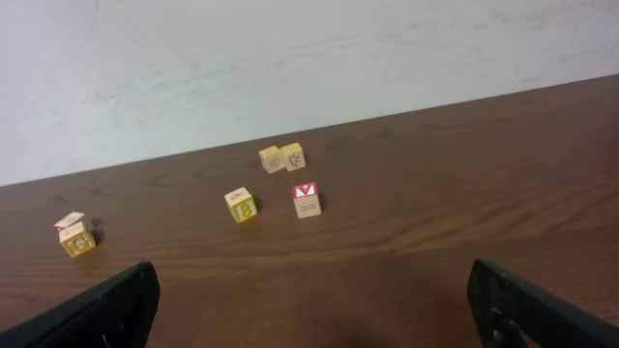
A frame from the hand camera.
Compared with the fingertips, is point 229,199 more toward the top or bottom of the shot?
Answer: Top.
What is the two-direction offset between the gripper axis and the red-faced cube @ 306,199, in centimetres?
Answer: Left by 0.2 centimeters and down by 11.3 centimeters.
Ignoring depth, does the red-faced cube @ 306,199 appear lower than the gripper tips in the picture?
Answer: No.
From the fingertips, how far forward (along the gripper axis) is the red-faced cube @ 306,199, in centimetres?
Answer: Roughly 25.5 centimeters.
